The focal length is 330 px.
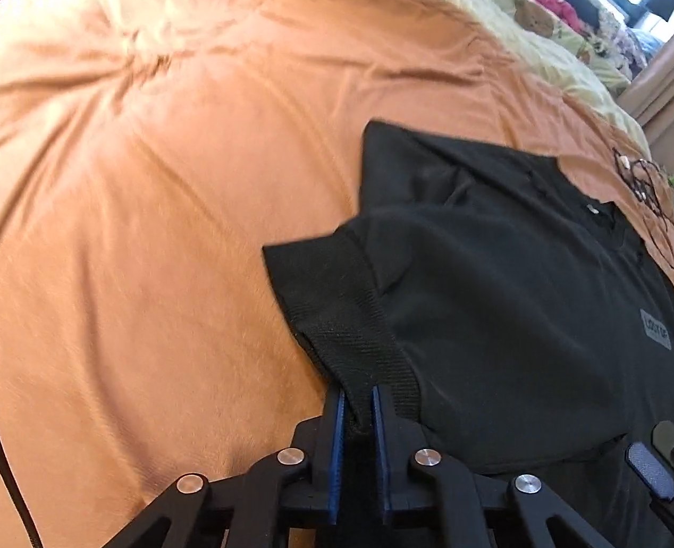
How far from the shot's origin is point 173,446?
0.117m

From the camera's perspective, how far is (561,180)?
322 millimetres

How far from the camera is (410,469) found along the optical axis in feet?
0.223

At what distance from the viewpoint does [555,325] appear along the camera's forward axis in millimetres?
200

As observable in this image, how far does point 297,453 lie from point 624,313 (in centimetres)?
35.9

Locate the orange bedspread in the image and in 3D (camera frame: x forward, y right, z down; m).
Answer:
(114, 204), at (0.168, -0.140, -0.047)

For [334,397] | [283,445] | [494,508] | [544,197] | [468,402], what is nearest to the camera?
[494,508]

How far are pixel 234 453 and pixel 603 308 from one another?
322 millimetres

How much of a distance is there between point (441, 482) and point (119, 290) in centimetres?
16.7

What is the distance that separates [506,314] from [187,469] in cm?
19.4

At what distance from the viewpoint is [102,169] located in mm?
179

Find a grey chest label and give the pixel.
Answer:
(656, 330)

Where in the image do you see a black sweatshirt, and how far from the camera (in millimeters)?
(512, 301), 185 millimeters

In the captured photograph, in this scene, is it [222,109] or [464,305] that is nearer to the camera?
[464,305]

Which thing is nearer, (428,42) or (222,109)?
(222,109)

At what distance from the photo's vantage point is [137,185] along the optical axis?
0.179 m

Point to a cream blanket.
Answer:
[512,3]

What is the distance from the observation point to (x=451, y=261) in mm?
187

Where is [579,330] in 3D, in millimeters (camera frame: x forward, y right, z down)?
(209, 196, 41)

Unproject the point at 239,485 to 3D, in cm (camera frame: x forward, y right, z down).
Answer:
(6.5, -2.5, 5.1)

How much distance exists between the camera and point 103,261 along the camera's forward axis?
15.0 centimetres
